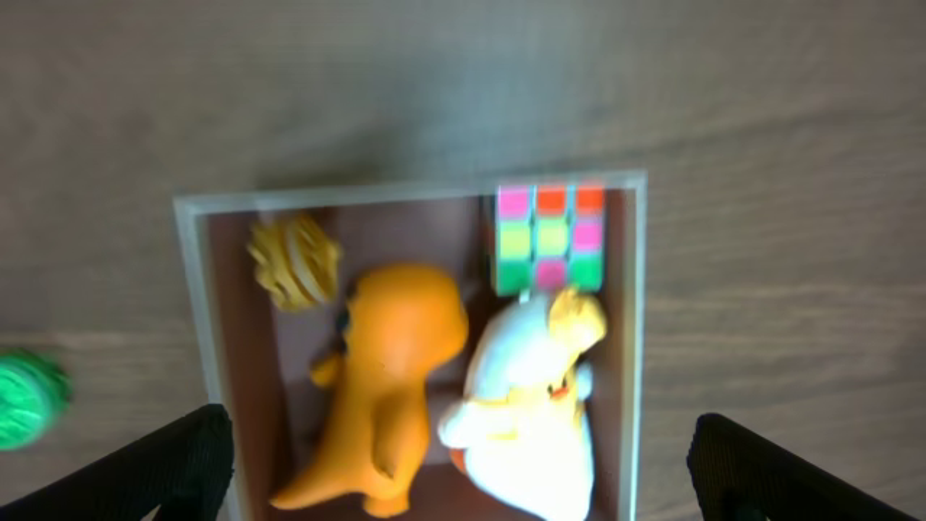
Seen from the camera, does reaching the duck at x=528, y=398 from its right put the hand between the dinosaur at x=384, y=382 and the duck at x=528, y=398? no
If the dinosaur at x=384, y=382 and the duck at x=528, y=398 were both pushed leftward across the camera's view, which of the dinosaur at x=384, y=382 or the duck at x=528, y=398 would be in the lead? the dinosaur
